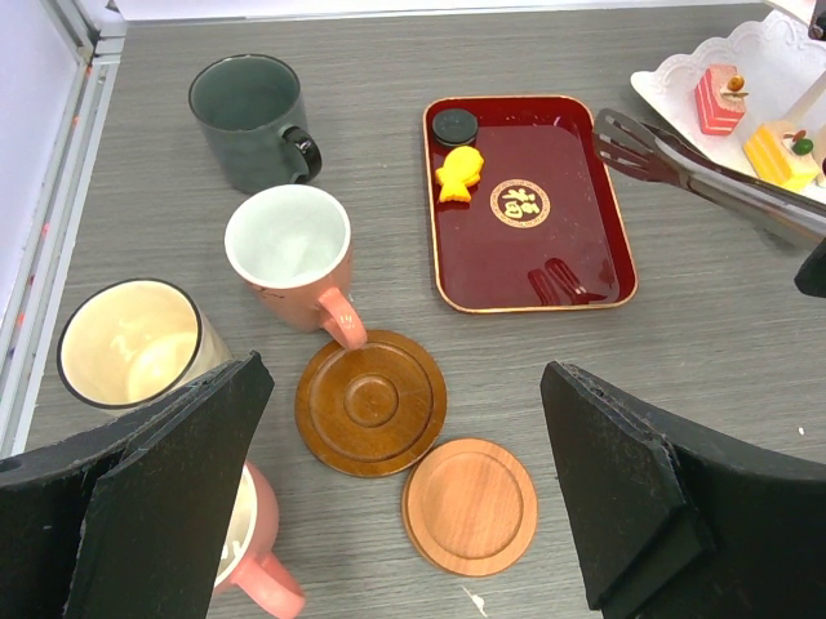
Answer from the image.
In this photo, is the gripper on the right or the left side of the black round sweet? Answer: left
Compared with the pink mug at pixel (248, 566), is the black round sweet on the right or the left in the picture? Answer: right
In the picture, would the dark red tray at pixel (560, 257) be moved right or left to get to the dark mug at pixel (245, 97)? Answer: left
